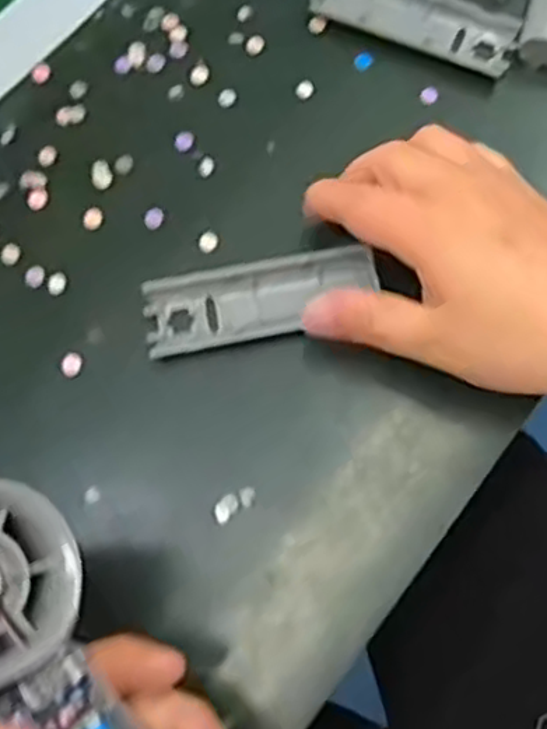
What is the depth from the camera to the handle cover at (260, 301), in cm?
38.3
